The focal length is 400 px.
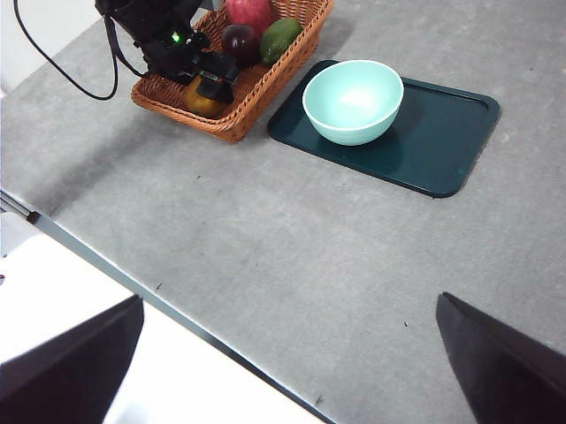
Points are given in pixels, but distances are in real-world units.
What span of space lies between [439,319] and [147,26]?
1.496 ft

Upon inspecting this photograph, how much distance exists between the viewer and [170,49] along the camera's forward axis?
478 mm

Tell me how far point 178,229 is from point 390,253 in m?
0.26

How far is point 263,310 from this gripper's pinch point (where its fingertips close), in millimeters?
304

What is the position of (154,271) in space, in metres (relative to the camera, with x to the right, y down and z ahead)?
(-0.159, 0.072, 0.468)

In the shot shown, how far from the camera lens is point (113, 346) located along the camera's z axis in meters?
0.10

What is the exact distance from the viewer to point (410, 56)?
58.8 centimetres

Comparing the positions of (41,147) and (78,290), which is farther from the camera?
(41,147)

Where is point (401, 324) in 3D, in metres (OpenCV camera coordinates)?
(0.106, 0.110, 0.383)

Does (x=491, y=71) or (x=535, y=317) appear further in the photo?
(x=491, y=71)

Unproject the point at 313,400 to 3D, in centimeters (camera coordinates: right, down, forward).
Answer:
(2.1, 17.2, 36.2)

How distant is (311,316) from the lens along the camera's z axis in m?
0.40

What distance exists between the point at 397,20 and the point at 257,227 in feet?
1.38

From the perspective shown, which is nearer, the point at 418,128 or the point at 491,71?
the point at 418,128

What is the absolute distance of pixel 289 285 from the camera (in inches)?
16.77

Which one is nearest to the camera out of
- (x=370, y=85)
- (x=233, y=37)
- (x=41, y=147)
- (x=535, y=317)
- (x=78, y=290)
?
(x=535, y=317)

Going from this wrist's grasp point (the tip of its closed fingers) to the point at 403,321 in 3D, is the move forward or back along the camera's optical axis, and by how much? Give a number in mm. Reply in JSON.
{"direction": "forward", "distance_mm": 261}

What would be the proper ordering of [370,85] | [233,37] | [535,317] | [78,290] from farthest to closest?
1. [233,37]
2. [370,85]
3. [78,290]
4. [535,317]

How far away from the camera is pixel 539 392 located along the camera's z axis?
0.259ft

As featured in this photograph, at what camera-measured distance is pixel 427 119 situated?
0.51 m

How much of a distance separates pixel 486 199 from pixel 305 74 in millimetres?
324

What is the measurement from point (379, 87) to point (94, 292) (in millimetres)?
429

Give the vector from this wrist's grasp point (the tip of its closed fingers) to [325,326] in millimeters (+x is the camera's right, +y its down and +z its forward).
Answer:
(34, 86, 273)

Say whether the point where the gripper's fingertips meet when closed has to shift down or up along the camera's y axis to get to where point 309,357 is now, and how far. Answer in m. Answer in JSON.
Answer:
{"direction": "down", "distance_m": 0.111}

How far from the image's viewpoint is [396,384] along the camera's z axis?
35.6 cm

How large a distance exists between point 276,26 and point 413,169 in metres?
0.30

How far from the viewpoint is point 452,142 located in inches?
19.08
